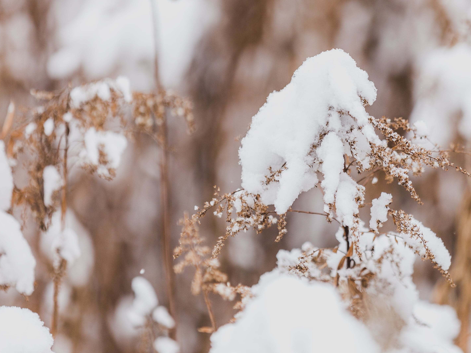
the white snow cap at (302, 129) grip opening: 2.7in.
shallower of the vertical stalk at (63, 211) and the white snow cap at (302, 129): The white snow cap.
